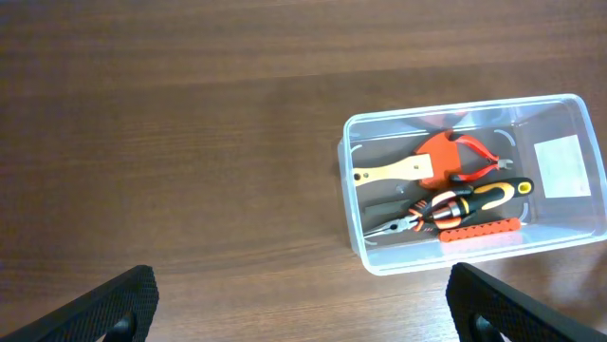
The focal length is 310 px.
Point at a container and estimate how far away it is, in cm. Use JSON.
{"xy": [534, 129], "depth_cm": 45.3}
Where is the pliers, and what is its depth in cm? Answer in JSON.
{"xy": [498, 164], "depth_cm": 46.4}
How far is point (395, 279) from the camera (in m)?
0.439
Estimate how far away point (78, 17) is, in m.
0.455
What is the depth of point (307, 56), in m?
0.473
